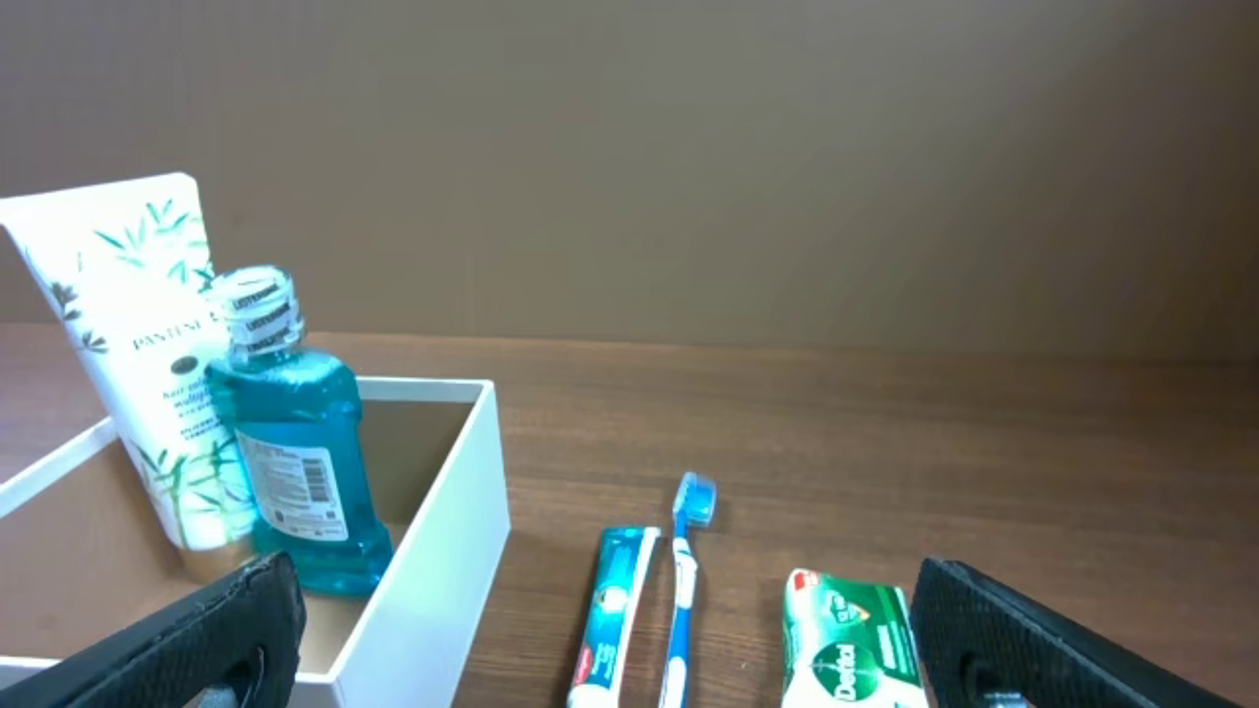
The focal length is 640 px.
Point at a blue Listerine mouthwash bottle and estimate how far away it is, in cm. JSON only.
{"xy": [282, 384], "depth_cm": 28.2}
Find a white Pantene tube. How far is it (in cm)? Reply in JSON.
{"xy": [111, 242], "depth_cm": 27.8}
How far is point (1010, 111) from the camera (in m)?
0.508
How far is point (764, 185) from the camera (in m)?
0.556
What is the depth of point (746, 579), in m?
0.351
